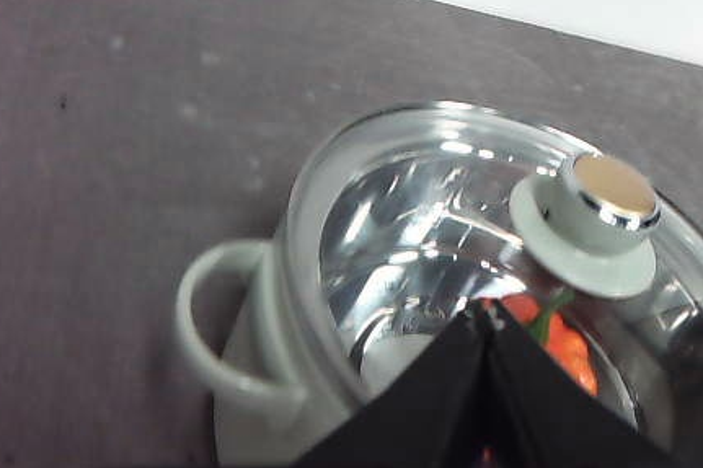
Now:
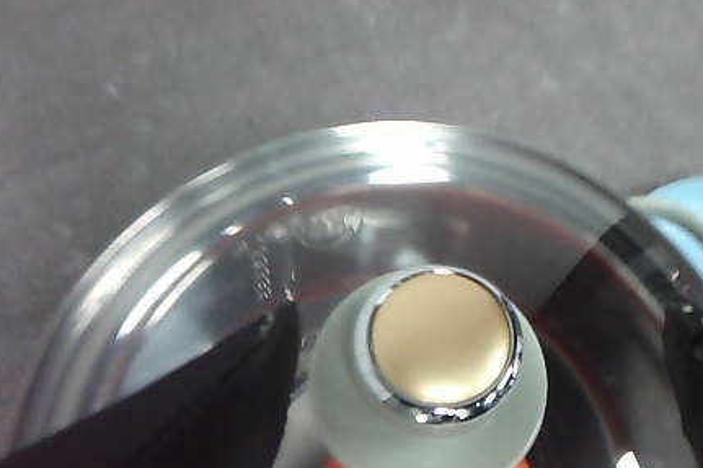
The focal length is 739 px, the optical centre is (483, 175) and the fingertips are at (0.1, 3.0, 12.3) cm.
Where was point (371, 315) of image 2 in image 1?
[572, 160]
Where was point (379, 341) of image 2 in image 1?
[579, 169]
